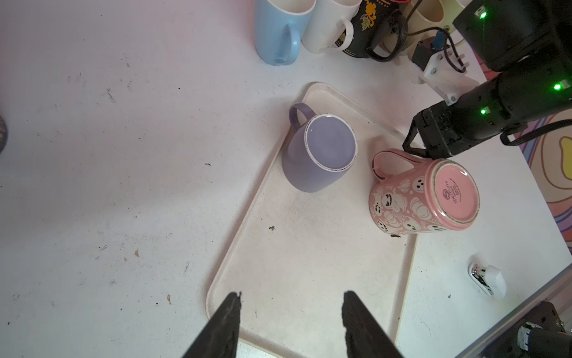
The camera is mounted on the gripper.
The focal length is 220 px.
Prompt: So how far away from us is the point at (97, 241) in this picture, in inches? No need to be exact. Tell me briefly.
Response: In this image, the depth of the point at (97, 241) is roughly 10 inches.

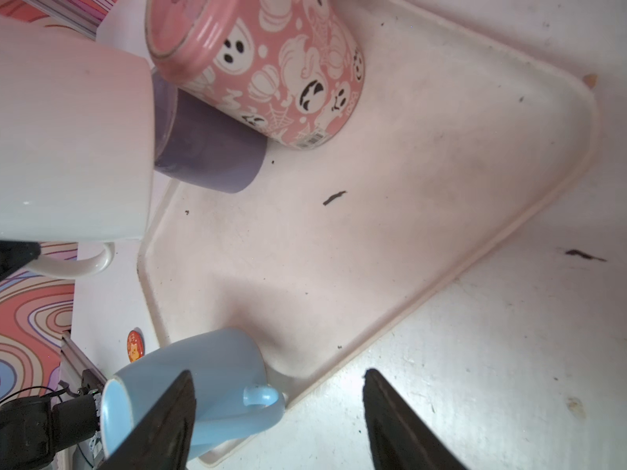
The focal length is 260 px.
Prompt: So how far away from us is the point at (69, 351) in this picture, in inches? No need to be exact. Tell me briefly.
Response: In this image, the depth of the point at (69, 351) is roughly 21 inches.

